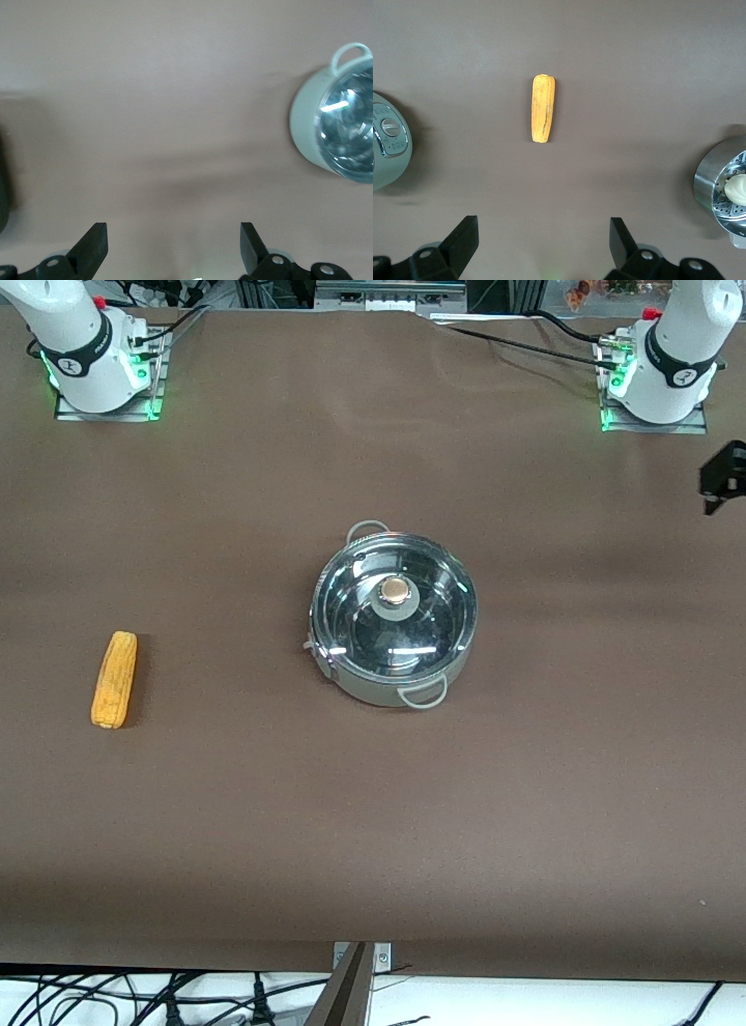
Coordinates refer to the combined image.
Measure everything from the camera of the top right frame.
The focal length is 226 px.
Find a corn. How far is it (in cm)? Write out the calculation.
Position in the image: (542, 115)
Endpoints: (540, 142), (544, 74)
Apparent span = √((544 − 540)² + (142 − 74)²) = 68 px
True span ≈ 15.5 cm
Distance from the camera = focal length × true span / apparent span = 226 × 15.5 / 68 = 51.5 cm
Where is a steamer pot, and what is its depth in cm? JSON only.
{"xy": [723, 186], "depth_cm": 58.0}
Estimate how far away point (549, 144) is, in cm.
56.6
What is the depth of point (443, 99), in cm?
54.5
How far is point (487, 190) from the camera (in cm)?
59.8
